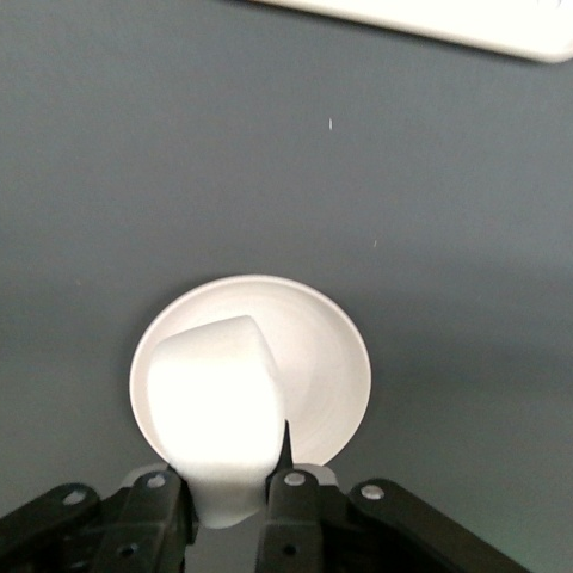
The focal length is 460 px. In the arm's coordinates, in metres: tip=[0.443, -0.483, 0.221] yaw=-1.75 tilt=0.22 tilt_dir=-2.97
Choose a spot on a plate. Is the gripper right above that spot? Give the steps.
Plate: at (315, 343)
Spot straight below the gripper: (232, 292)
Offset right in the picture ≈ 0.068 m
Offset up in the picture ≈ -0.050 m
Picture right, in the arm's axes = (cos(yaw), sin(yaw)) = (cos(-1.75), sin(-1.75)) = (-0.178, -0.984)
Picture up, in the arm's axes = (-sin(yaw), cos(yaw)) = (0.984, -0.178)
Move = offset right × picture right + offset up × picture up = 0.068 × (-0.178, -0.984) + (-0.050) × (0.984, -0.178) = (-0.061, -0.058) m
Goal = tip + move = (0.443, -0.483) + (-0.061, -0.058) = (0.382, -0.541) m
Distance to move = √((-0.061)² + (-0.058)²) = 0.084 m
Lined up (within 0.02 m)? 0.084 ≥ 0.02, so no
